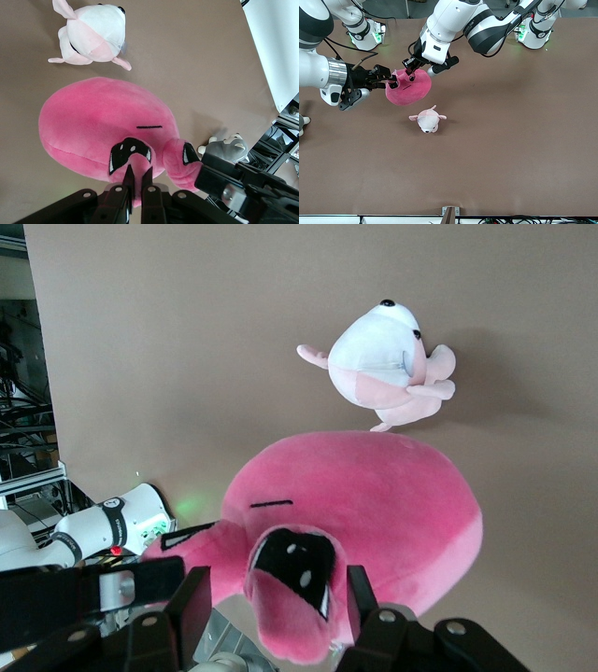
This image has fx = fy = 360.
Let me know the depth of the spot at (76, 533). Report lengths in inches.
=> around 33 inches
Is the spot at (208, 317) more distant from the camera than 17 inches?
=> yes
Taking depth into account, what's the distance between the spot at (513, 505) and the spot at (76, 533)? Report lengths in inches.
=> around 35 inches
The spot at (472, 532): how much farther than the ear at (290, 597)? Report lengths in inches.
=> around 2 inches
Could you check which is nearer to the camera, the spot at (131, 410) or the spot at (103, 486)?
=> the spot at (131, 410)
